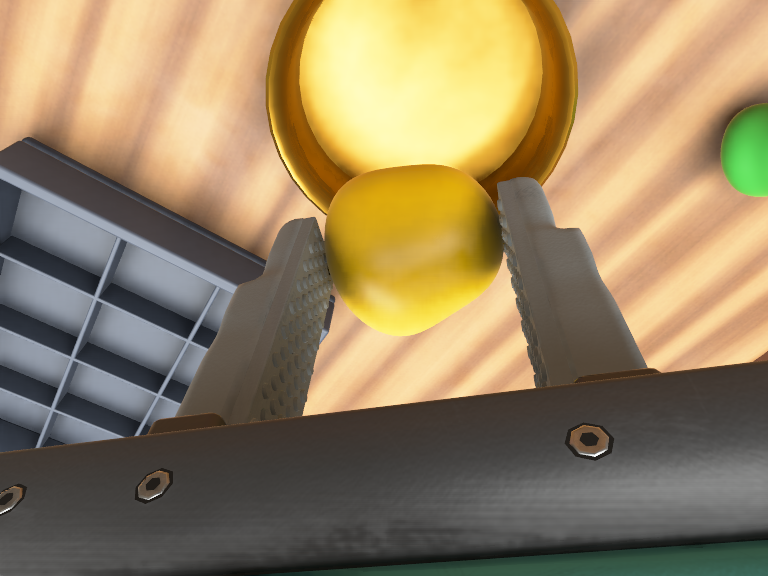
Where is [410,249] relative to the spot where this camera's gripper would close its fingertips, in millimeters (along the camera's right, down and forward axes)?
(-1, 6, -16)

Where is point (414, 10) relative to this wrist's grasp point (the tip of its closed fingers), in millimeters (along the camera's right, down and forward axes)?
(7, -114, 106)

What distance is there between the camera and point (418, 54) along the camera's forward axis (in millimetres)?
269

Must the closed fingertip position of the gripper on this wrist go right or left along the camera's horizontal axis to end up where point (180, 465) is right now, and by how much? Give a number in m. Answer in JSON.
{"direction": "left", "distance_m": 0.033}

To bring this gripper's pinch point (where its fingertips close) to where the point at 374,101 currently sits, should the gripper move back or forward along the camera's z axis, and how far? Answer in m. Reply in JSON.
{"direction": "forward", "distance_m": 0.132}

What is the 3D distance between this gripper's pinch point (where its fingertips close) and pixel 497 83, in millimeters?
158

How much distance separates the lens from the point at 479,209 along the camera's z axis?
0.453ft

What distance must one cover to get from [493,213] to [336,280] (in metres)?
0.045

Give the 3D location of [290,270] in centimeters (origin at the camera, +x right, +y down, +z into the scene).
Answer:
(-2.2, -0.4, 12.9)

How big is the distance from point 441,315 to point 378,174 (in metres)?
0.041

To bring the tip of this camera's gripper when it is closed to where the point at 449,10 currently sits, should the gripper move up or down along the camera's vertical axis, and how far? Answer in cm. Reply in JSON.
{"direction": "up", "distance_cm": 11.4}

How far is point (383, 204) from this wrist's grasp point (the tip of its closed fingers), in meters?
0.016

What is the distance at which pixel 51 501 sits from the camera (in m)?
0.068

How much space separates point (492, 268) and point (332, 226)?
4.3 centimetres

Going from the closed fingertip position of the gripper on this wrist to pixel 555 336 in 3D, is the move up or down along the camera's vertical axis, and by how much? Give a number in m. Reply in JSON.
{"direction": "down", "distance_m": 0.024}

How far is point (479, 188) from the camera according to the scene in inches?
5.65

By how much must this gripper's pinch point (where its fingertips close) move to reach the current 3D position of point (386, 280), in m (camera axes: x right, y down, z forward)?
(-0.007, 0.014, -0.016)

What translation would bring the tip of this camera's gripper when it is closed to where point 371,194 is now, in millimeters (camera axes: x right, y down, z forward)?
(-11, -8, -11)

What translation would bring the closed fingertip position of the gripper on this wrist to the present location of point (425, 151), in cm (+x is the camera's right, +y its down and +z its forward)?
(1.5, -5.8, 14.5)

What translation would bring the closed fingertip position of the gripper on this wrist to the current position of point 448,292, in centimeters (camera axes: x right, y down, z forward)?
(0.9, 1.7, -1.1)
